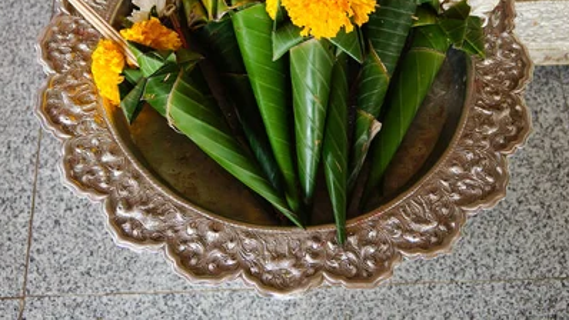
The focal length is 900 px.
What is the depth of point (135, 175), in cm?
72.3
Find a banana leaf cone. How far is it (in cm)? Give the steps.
Pixel: (269, 90)
Edges: (248, 6), (299, 210)
Size in the image = √((299 - 248)² + (210 - 6)²) = 210 px
True size ≈ 17.3 cm
Depth = focal length × true size / size in the image = 900 × 17.3 / 210 = 74.1 cm
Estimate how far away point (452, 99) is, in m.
0.776
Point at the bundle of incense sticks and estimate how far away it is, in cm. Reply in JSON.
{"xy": [79, 5], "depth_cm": 71.7}
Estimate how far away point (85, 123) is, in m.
0.754
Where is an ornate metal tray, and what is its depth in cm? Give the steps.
Pixel: (226, 210)
Edges: (42, 120), (505, 167)
Size in the image = √((505 - 42)² + (167 - 120)²) = 465 px
True size ≈ 38.2 cm
Depth = focal length × true size / size in the image = 900 × 38.2 / 465 = 73.9 cm
